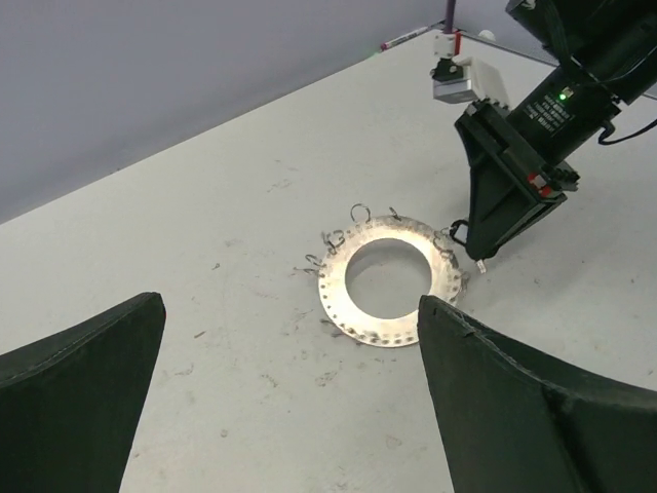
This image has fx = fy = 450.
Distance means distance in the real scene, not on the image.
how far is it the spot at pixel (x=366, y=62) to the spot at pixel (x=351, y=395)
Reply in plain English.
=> That's roughly 65.9cm.
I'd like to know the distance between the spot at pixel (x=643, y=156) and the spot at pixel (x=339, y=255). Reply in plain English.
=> My estimate is 41.6cm.
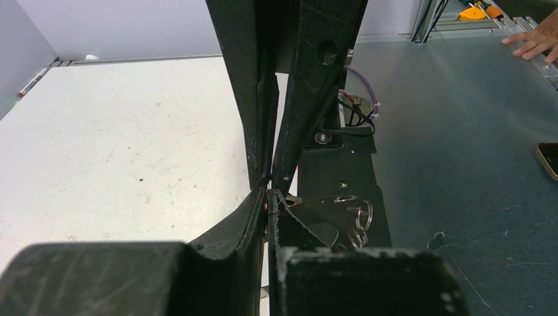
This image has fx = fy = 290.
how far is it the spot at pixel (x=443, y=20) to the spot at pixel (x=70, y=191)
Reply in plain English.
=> That's roughly 97.1cm.
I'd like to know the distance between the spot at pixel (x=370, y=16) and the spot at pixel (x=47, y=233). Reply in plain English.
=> My estimate is 81.9cm.
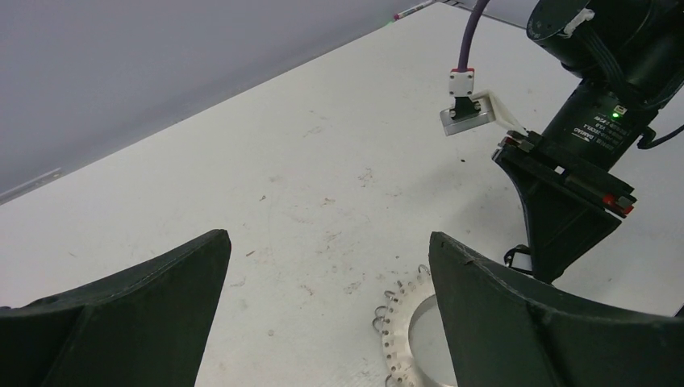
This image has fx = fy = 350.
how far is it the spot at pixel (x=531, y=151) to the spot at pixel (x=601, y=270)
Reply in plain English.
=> That's roughly 20.8cm.
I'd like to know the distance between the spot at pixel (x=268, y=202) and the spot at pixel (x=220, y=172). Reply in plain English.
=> My estimate is 11.2cm.
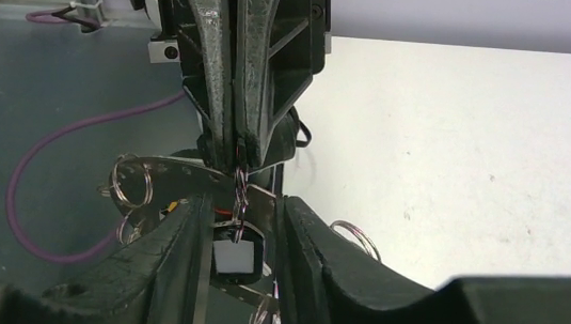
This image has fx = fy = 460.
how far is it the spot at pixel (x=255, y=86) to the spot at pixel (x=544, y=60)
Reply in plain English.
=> That's roughly 66.8cm.
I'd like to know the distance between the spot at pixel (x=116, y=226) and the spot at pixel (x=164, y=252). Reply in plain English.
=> My estimate is 42.5cm.
